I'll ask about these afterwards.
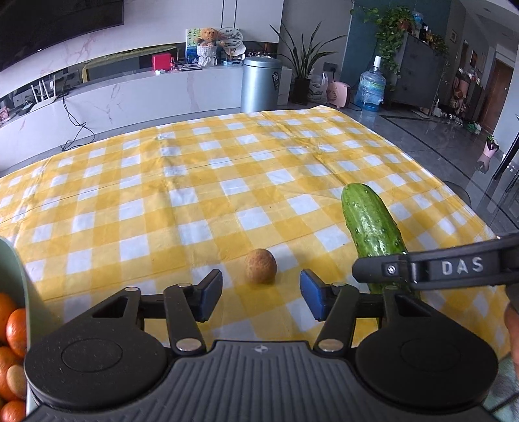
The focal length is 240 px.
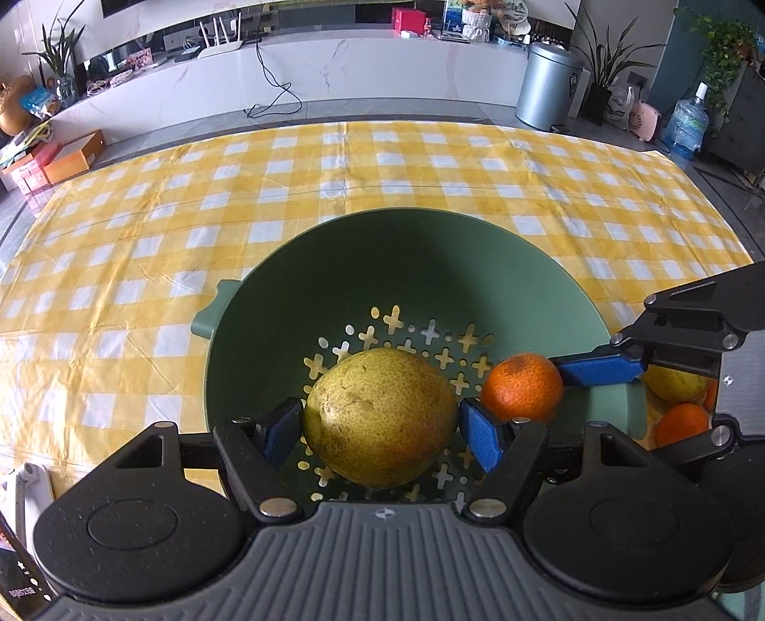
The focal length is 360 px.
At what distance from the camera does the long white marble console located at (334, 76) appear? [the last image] ~50.8 in
